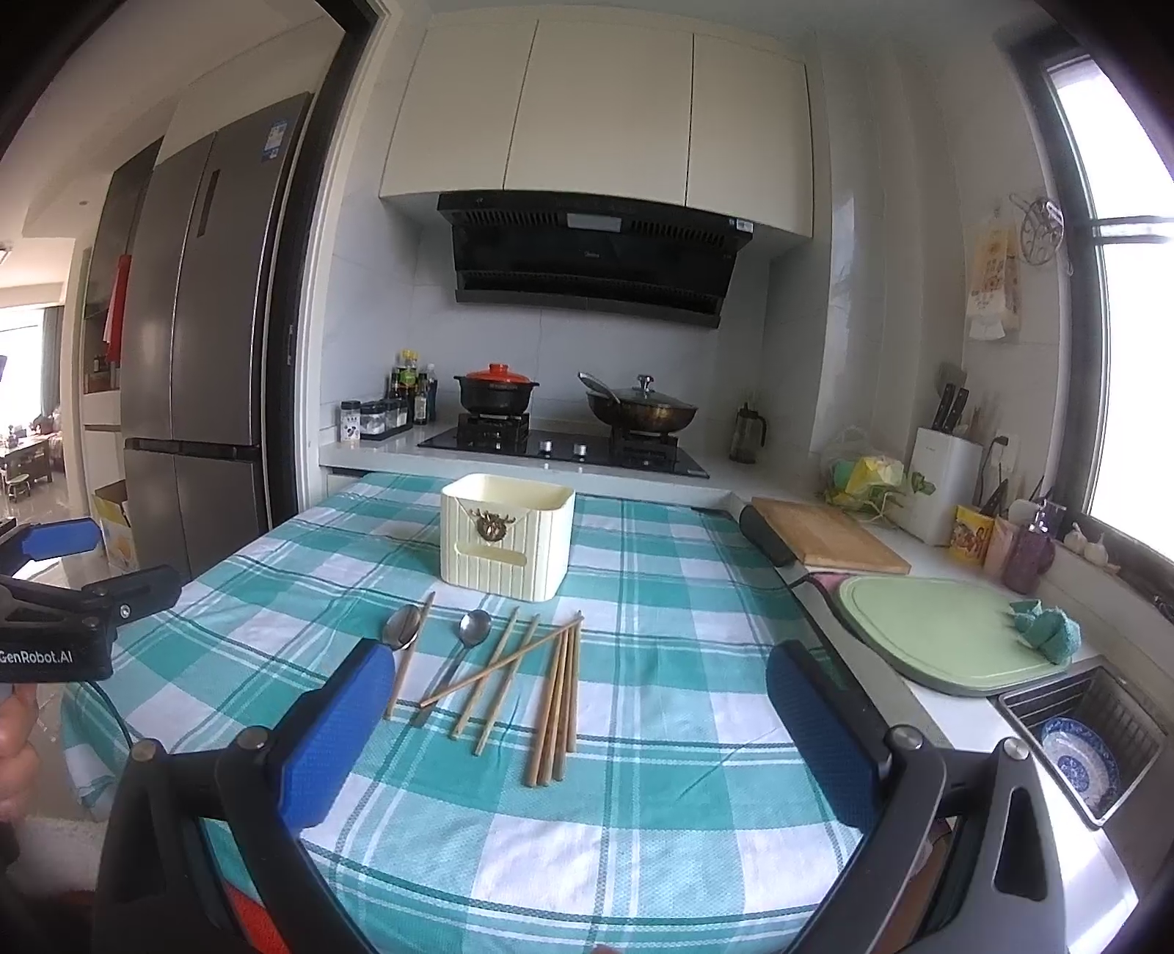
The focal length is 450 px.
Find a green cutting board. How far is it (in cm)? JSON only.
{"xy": [947, 634], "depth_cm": 39.6}
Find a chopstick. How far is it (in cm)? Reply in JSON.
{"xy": [507, 630], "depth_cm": 49.5}
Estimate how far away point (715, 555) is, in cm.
77.7
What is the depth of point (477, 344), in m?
1.492
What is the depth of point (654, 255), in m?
1.220
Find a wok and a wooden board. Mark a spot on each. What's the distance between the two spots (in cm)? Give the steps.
Wok: pixel (633, 409), depth ≈ 115.0 cm
Wooden board: pixel (825, 538), depth ≈ 68.3 cm
Offset across the image ≈ 41.3 cm
Depth offset = 115.0 - 68.3 = 46.7 cm
Total distance = sqrt(offset across the image^2 + depth offset^2) = sqrt(41.3^2 + 46.7^2) = 62.3 cm
